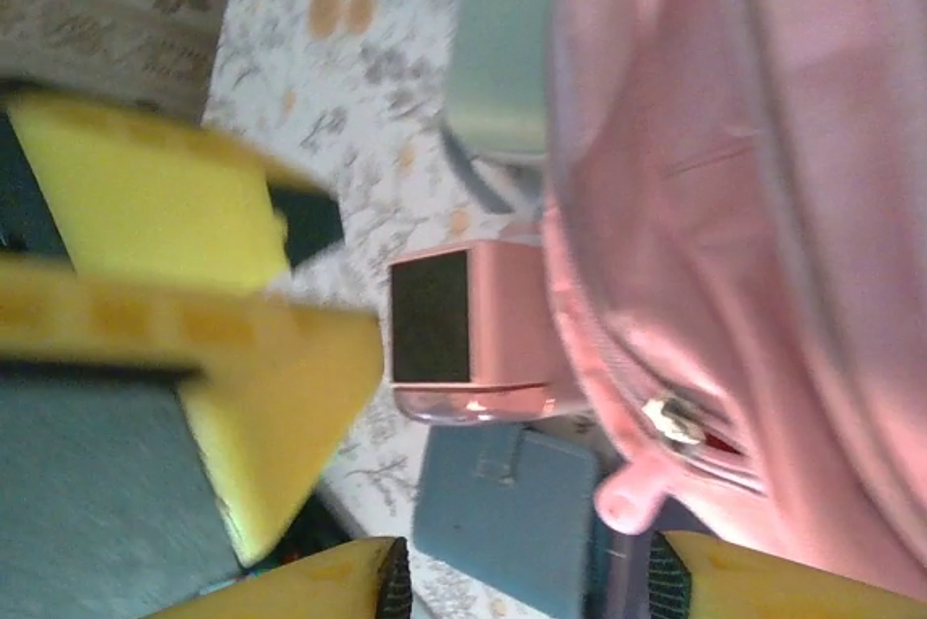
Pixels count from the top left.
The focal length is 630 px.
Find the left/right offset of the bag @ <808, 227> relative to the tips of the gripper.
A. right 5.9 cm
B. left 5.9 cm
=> A
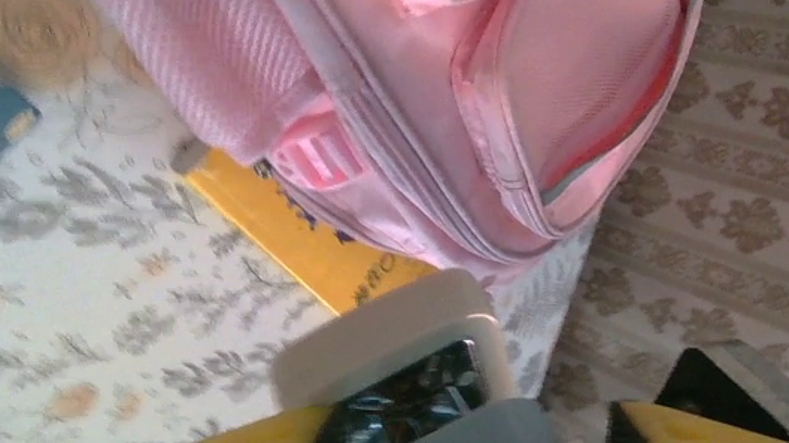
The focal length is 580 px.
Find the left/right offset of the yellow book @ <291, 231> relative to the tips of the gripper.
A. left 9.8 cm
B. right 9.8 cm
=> A
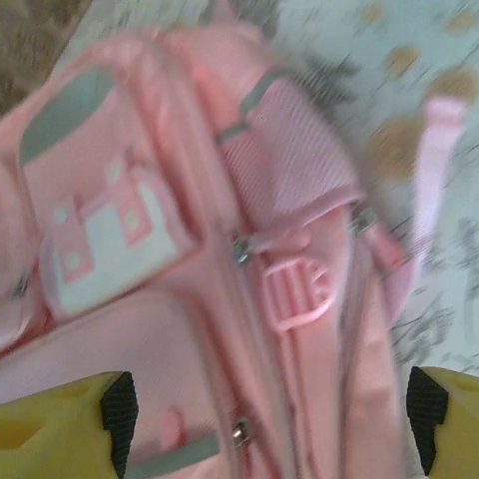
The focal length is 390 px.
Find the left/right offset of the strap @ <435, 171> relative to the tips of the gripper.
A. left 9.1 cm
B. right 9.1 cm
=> B
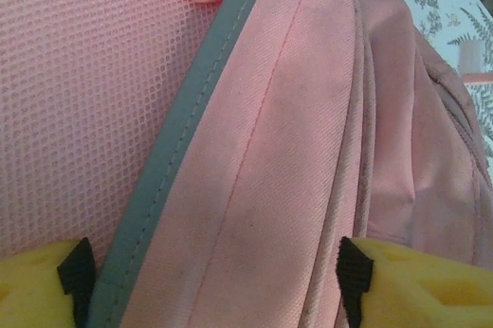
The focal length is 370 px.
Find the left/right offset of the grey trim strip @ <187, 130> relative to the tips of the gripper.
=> left 0.7 cm
